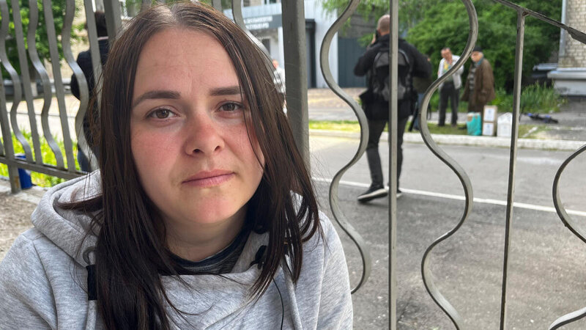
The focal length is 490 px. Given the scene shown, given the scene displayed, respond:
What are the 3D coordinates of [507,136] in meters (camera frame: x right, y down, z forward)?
(4.08, -0.54, 9.34)

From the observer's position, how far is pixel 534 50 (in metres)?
16.7

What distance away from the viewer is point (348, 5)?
1.33m

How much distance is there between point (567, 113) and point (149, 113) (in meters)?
14.1

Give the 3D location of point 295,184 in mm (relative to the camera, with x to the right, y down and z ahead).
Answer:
(7, 50, 1257)

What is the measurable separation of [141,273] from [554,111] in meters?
14.0

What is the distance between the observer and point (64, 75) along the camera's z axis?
1078 inches

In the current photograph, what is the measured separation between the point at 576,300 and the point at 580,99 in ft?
45.0

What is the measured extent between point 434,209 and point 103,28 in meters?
3.70

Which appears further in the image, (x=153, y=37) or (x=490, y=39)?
(x=490, y=39)

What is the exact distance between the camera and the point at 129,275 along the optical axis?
107cm

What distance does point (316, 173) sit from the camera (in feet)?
5.11

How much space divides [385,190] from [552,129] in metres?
6.53

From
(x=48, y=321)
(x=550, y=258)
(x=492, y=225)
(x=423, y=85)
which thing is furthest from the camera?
(x=423, y=85)

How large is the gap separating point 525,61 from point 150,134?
56.3ft

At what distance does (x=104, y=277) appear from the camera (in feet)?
3.42

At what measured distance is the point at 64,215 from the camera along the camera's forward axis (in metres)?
1.16

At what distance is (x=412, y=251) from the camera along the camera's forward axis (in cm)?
415

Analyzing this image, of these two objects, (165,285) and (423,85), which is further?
(423,85)

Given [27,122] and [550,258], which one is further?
[27,122]

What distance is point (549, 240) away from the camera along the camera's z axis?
4.37 meters

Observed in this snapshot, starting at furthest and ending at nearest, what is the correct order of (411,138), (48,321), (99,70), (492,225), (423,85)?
(411,138) > (423,85) > (492,225) > (99,70) > (48,321)

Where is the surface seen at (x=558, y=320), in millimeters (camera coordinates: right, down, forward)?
(660, 385, 1224)
